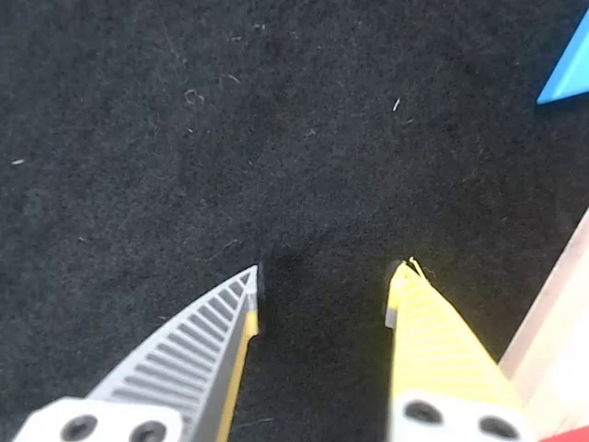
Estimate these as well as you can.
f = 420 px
Q: What's the depth to the black bench at pixel (185,138)?
1. 327 millimetres
2. 203 millimetres
3. 126 millimetres
4. 525 millimetres
A: 3
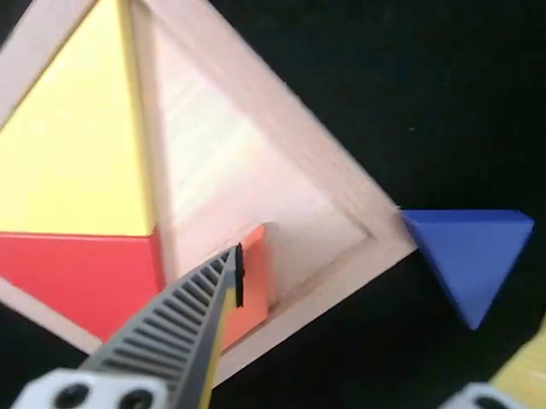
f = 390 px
Q: What's the depth to the dark blue-purple triangle at pixel (467,250)?
1. 72 millimetres
2. 22 millimetres
3. 40 millimetres
4. 128 millimetres
A: 4
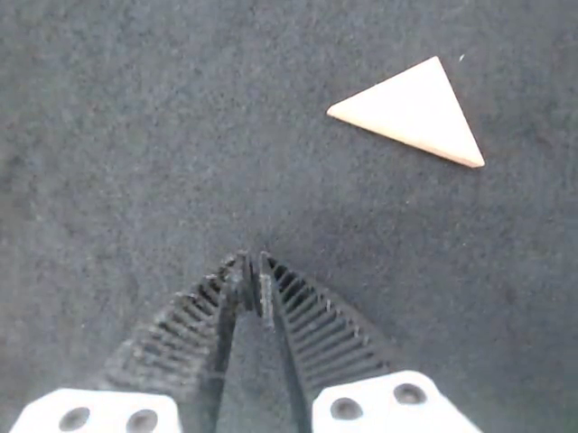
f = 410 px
Q: What's the depth to point (87,413)?
1. 21 millimetres
2. 73 millimetres
3. 39 millimetres
4. 136 millimetres
A: 2
